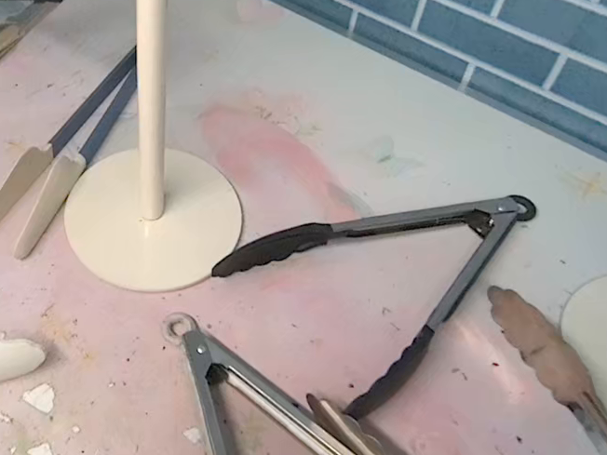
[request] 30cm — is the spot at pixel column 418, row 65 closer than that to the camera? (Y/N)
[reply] N.
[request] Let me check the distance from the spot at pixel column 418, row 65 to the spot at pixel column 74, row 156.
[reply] 37.0cm.
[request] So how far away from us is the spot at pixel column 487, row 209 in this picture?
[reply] 55.2cm.
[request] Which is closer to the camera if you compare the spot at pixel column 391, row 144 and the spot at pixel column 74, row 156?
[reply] The spot at pixel column 74, row 156.
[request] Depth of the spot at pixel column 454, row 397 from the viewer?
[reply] 46.4cm.
